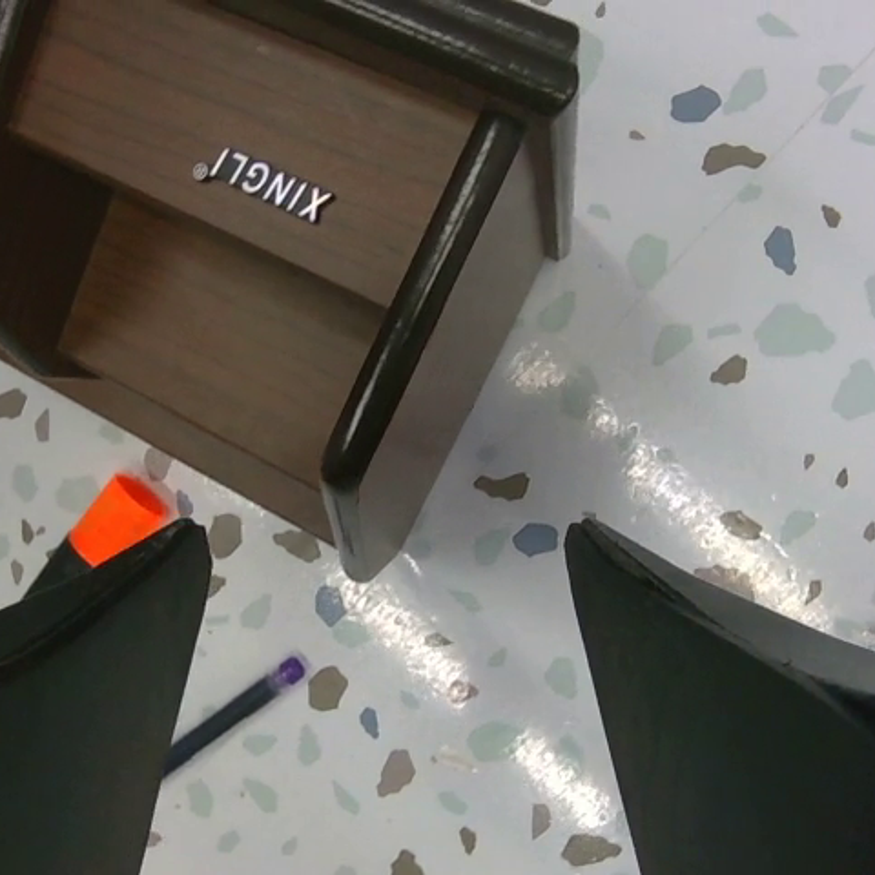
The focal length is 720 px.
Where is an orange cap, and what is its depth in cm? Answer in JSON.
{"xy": [128, 511], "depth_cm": 27.4}
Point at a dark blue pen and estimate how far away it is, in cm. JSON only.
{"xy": [250, 702], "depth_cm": 27.4}
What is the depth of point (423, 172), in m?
0.129
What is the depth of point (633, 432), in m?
0.248
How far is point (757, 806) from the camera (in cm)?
7.2
